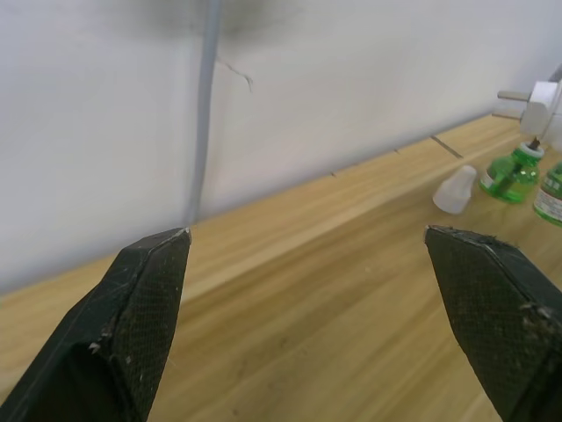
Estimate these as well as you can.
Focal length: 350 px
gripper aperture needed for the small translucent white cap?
2.6 centimetres.

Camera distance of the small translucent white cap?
30.1 centimetres.

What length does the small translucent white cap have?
4.4 centimetres.

